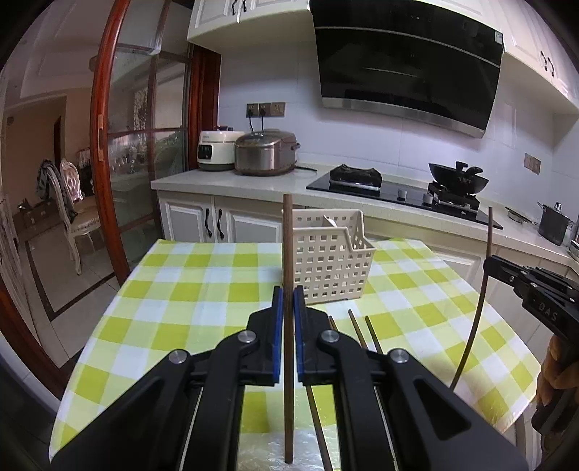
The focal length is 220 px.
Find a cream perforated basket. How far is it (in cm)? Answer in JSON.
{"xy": [332, 252], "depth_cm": 33.5}
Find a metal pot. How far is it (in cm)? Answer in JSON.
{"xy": [461, 182], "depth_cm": 65.9}
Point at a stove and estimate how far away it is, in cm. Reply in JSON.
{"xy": [342, 180], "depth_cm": 87.6}
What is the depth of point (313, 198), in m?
0.707
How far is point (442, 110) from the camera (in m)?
0.767
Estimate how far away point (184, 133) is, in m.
1.262
